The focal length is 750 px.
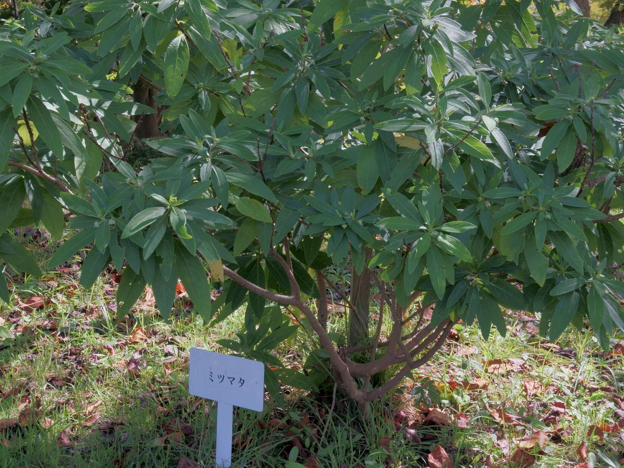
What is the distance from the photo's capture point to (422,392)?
3.00 m

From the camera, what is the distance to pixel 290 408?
9.52ft

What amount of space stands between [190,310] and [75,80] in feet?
6.79

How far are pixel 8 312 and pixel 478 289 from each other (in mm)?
2597

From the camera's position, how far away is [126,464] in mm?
2593

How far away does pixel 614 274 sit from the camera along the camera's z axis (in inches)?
103

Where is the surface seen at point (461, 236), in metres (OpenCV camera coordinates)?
(0.35, 0.01, 1.75)

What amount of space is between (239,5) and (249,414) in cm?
149

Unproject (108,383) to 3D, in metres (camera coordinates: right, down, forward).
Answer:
(-0.84, 0.61, 3.10)

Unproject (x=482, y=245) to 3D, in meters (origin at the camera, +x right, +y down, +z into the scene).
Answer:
(0.44, 0.03, 1.94)

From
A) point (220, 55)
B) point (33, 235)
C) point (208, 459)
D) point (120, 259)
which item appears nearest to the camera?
point (120, 259)

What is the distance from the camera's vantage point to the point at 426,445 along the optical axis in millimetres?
2741

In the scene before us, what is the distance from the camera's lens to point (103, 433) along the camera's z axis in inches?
111

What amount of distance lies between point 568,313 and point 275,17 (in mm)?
1131

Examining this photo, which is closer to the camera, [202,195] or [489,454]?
[202,195]

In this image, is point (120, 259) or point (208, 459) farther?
point (208, 459)

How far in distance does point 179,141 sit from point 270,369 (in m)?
1.31

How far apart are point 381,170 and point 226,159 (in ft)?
1.24

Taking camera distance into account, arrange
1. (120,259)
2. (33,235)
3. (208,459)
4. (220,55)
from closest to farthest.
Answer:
(120,259) → (220,55) → (208,459) → (33,235)

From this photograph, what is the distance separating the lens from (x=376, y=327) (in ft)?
9.73

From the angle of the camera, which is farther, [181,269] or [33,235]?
[33,235]

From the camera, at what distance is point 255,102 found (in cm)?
197

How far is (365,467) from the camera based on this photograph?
8.56 ft
